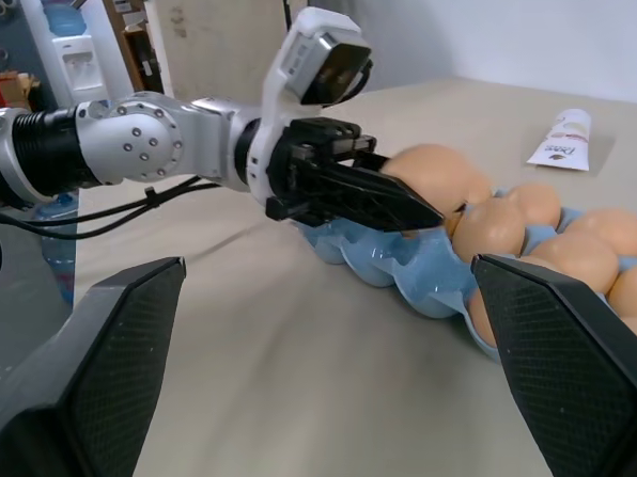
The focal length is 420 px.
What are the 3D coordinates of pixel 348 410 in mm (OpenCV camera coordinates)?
(15, 84, 206)

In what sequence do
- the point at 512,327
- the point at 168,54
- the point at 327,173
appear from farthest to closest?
the point at 168,54 > the point at 327,173 > the point at 512,327

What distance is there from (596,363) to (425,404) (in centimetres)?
15.7

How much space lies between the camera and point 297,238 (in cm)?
35.9

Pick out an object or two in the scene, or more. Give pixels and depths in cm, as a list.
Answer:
- light blue egg carton (420, 279): 26.2 cm

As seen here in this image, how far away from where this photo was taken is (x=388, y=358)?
9.24 inches

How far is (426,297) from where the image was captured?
22.7 centimetres

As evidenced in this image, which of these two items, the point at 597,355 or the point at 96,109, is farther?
the point at 96,109

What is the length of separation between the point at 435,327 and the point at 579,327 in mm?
192

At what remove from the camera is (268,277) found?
31.0cm

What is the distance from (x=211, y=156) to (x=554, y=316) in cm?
24.8

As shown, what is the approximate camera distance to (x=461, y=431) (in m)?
0.192

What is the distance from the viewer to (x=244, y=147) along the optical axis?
26.6 centimetres

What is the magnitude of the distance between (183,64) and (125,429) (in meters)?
1.129

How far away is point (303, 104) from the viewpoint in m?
0.245

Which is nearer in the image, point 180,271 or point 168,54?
point 180,271

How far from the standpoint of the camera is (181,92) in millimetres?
1075

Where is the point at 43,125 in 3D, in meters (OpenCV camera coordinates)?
(-0.175, -0.072, 0.260)
